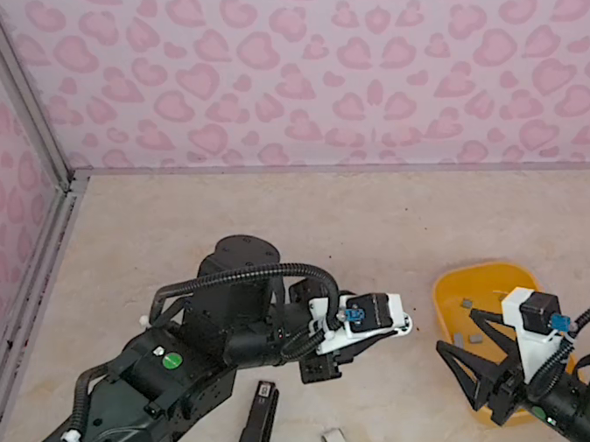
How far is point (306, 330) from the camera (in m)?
0.617
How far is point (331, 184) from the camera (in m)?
1.217
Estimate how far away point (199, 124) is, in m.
1.191
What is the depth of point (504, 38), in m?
1.069
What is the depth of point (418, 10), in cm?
103.1
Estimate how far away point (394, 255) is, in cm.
111.1
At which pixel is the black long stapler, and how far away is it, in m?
(255, 436), 0.868 m
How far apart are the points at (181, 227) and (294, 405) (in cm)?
40.2
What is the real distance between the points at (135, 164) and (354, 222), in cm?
44.6
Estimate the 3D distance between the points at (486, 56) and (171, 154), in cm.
60.5
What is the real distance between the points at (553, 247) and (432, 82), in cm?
35.0
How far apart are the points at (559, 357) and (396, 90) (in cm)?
65.1
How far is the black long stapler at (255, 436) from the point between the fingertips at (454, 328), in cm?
32.0
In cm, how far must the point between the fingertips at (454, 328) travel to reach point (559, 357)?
14.7
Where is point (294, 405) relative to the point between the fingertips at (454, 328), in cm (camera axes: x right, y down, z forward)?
-19.5, 14.3, 20.5
